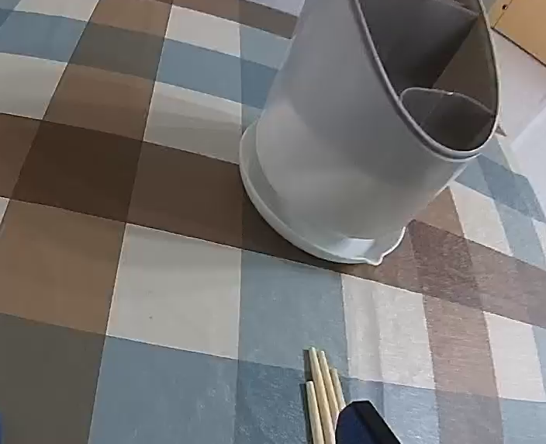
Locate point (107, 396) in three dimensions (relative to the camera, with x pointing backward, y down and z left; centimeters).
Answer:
(-18.1, 7.2, 6.7)

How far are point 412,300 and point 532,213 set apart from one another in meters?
0.25

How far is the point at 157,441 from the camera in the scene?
17.9 cm

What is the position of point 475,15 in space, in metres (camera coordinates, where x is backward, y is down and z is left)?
(-0.233, -0.115, -0.117)

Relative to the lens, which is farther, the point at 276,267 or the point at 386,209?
the point at 276,267

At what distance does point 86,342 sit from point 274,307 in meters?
0.10

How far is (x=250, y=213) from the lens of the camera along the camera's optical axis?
27.5 cm

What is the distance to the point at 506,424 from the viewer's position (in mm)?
269

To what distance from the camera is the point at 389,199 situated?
23.0 centimetres

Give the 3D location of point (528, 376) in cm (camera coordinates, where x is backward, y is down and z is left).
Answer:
(-30.5, 10.3, -19.5)

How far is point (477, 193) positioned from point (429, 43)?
208mm

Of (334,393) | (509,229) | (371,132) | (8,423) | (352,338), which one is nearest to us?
(8,423)

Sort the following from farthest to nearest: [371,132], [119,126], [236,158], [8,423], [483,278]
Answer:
[483,278] > [236,158] > [119,126] > [371,132] > [8,423]

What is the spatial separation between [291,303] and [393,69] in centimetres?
13.7

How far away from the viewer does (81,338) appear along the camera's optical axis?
7.53 inches

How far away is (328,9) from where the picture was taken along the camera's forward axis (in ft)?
0.63

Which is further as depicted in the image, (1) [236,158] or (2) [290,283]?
(1) [236,158]

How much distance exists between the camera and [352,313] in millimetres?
264

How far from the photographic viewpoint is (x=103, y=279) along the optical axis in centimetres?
21.2

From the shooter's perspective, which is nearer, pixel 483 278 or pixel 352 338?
pixel 352 338

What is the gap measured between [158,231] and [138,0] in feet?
0.82

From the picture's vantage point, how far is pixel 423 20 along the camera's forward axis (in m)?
0.22
